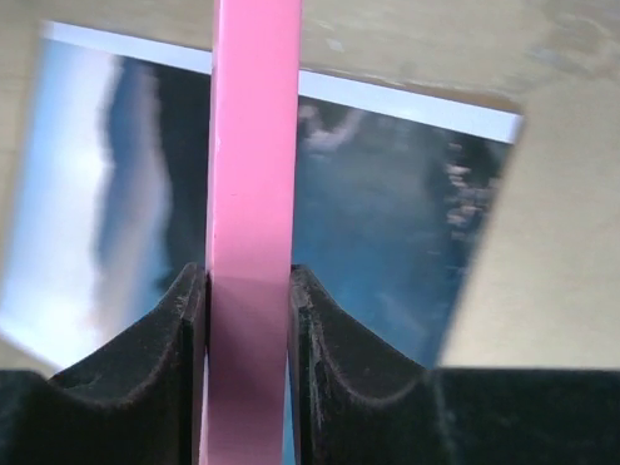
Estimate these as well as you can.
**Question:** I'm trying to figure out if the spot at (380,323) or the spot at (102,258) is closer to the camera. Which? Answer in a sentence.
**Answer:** Depth-wise, of the spot at (380,323) and the spot at (102,258), the nearer is the spot at (380,323).

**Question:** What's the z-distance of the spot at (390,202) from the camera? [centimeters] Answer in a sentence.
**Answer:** In camera coordinates, the spot at (390,202) has a depth of 36.0cm.

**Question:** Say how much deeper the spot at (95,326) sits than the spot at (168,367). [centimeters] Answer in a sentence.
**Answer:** Compared with the spot at (168,367), the spot at (95,326) is farther from the lens by 38.0cm.

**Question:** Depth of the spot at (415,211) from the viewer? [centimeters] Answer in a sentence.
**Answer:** From the lens, the spot at (415,211) is about 35.3cm away.

